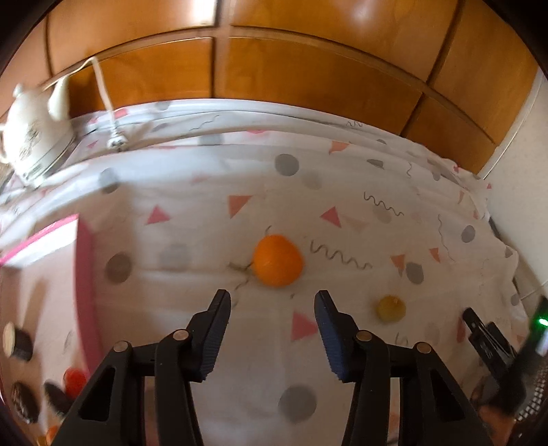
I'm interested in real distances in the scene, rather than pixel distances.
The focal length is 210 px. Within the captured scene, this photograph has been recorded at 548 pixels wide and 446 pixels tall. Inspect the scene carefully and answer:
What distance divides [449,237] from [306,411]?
302 millimetres

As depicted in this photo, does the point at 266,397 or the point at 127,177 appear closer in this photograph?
the point at 266,397

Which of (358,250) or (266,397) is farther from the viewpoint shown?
(358,250)

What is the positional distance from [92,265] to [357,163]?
12.95 inches

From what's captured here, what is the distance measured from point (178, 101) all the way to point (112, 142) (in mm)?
129

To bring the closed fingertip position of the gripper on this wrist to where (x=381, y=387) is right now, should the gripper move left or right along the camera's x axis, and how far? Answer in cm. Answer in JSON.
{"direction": "right", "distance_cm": 3.5}

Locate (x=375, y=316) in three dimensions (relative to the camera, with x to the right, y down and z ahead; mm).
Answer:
(94, 70, 166)

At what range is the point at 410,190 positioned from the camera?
256 mm

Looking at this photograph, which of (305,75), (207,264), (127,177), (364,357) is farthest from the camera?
(305,75)

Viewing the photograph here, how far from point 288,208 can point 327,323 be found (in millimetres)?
146

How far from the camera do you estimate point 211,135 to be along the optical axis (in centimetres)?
21.9

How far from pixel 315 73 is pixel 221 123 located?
0.571 feet

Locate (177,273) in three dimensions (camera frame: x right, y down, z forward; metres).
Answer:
(-0.077, 0.028, 0.158)

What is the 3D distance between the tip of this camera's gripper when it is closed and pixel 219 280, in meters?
0.05

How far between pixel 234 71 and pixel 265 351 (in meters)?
0.37

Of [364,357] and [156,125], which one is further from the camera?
[156,125]

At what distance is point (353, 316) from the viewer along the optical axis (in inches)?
6.47

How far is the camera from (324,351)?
14.4 centimetres

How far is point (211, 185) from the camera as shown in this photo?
0.705 ft

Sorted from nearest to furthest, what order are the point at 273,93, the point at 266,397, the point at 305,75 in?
the point at 266,397, the point at 305,75, the point at 273,93

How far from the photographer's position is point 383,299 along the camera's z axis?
164mm

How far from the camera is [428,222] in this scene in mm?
244

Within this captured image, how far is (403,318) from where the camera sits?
0.552 feet

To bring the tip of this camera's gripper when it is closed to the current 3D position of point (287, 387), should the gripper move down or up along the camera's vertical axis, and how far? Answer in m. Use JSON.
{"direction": "down", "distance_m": 0.072}

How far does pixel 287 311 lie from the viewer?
0.520 feet

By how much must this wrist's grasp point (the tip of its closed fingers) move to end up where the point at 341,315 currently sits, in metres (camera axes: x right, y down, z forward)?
(0.032, 0.001, -0.041)

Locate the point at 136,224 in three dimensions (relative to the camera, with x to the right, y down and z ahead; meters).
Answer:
(-0.131, -0.014, 0.173)
